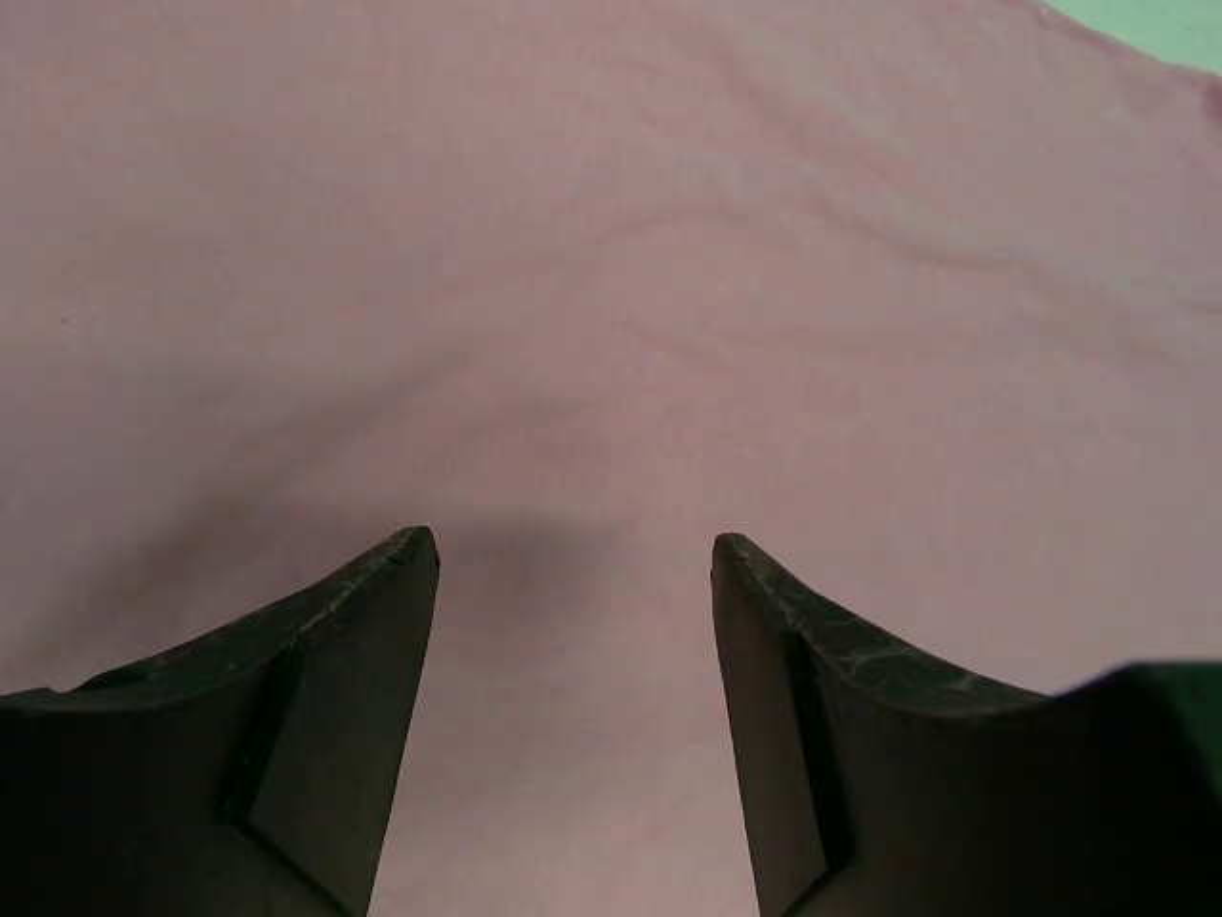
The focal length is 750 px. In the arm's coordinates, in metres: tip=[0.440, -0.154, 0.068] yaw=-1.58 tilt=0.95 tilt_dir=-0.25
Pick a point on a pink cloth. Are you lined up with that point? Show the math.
Pink cloth: at (587, 287)
Going straight down, the gripper lands at: (515, 534)
Offset right in the image ~ 0.018 m
Offset up in the image ~ 0.066 m
Image right, in the arm's axes = (cos(yaw), sin(yaw)) = (cos(-1.58), sin(-1.58)) = (-0.009, -1.000)
Image up, in the arm's axes = (-sin(yaw), cos(yaw)) = (1.000, -0.009)
Move = offset right * image right + offset up * image up = 0.018 * (-0.009, -1.000) + 0.066 * (1.000, -0.009) = (0.066, -0.019) m
Target = tip + move = (0.440, -0.154) + (0.066, -0.019) = (0.506, -0.173) m
Length of the move = sqrt(0.066**2 + (-0.019)**2) = 0.069 m
Lined up (within 0.02 m)? 0.069 >= 0.02, so no
